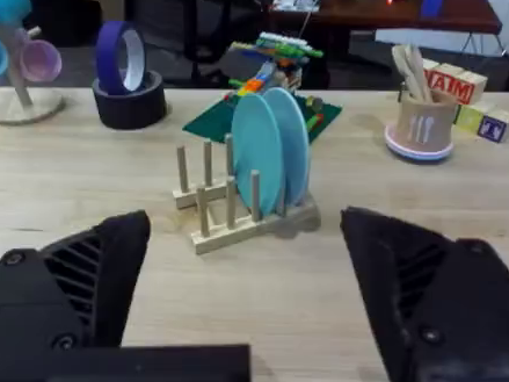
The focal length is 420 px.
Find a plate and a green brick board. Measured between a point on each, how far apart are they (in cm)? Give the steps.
Plate: pixel (256, 138), depth ≈ 38.9 cm
Green brick board: pixel (208, 127), depth ≈ 56.3 cm
Offset in the image plane ≈ 6.9 cm
Depth offset = 56.3 − 38.9 = 17.4 cm
Total distance = √(offset in the image plane² + depth offset²) = √(6.9² + 17.4²) = 18.7 cm
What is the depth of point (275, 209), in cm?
40.5
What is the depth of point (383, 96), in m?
0.625
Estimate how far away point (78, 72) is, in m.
2.694
